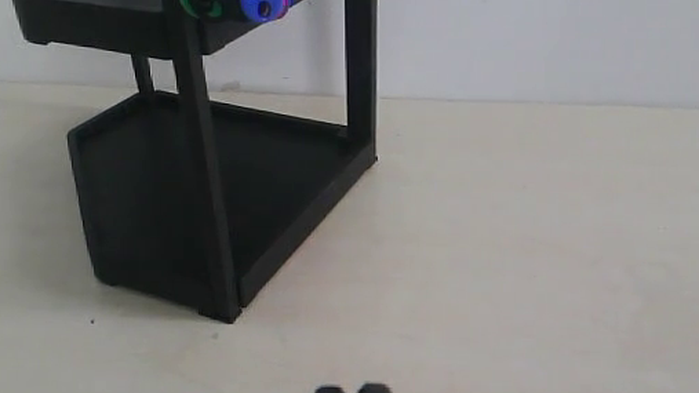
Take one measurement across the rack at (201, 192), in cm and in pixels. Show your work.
Actual size: about 24.6 cm
Opposite edges: (69, 136), (374, 136)
Size in pixels = 374 - 69 = 305 px
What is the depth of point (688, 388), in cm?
35.6
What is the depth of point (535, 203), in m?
0.506
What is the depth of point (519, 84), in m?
0.646
